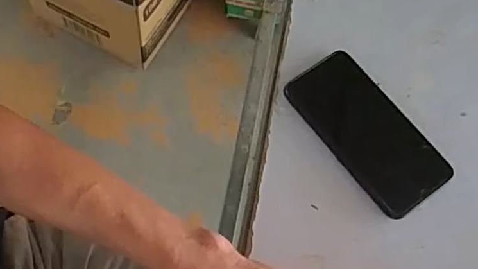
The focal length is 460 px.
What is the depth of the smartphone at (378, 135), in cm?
42.8
